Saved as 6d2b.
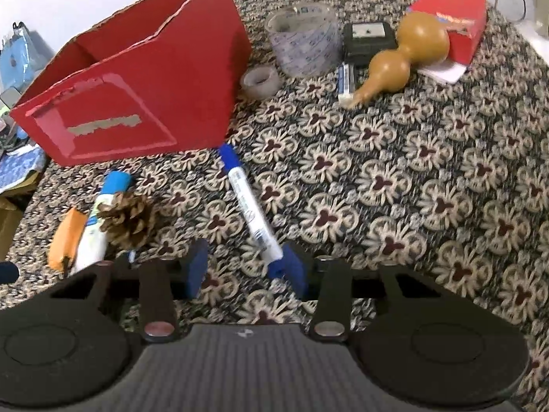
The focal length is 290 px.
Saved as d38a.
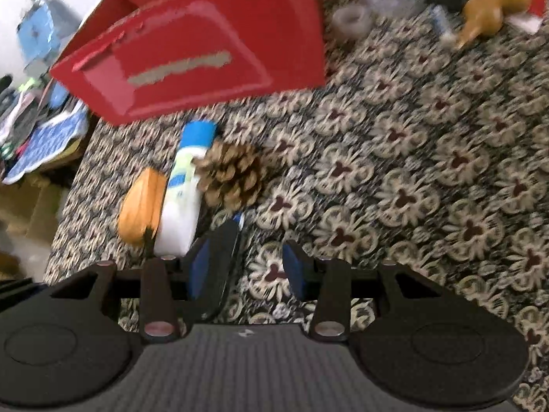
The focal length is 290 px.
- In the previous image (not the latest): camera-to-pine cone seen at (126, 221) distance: 22.6 centimetres
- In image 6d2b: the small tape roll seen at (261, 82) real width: 4.6 centimetres
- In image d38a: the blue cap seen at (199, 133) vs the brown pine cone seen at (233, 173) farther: the blue cap
